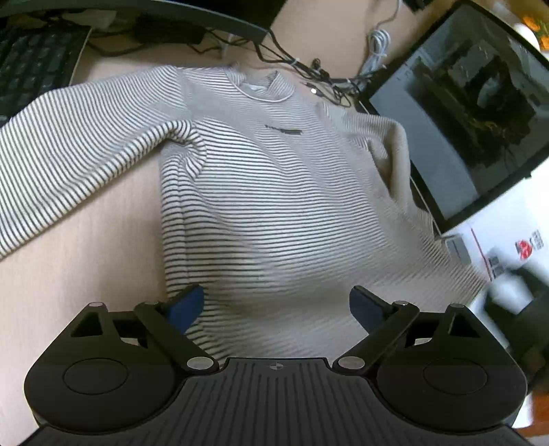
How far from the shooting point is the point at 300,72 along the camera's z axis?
1.440 feet

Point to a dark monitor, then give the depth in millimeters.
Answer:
[470,117], 335 millimeters

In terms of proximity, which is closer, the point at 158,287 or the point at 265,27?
the point at 158,287

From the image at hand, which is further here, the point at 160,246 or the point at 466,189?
the point at 466,189

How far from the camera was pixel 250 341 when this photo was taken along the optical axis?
14.0cm

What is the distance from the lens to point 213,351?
0.413 ft

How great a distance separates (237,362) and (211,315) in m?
0.082

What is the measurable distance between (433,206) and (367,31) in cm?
40.1

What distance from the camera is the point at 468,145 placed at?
1.125 ft

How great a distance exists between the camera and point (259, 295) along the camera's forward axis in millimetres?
161

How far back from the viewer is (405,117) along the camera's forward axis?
0.442 metres

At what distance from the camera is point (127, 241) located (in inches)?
5.63

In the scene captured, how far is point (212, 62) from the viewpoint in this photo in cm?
31.4

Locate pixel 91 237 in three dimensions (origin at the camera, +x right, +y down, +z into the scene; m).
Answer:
(-0.116, 0.005, 0.129)

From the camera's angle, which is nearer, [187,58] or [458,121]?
[187,58]

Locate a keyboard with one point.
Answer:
(34,65)

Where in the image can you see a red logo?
(525, 249)

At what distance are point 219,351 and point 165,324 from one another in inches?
2.37

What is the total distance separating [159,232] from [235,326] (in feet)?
0.259

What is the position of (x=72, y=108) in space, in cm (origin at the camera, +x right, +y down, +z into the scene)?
(-15.7, -9.2, 13.3)

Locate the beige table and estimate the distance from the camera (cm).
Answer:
(86, 261), 12.1 cm
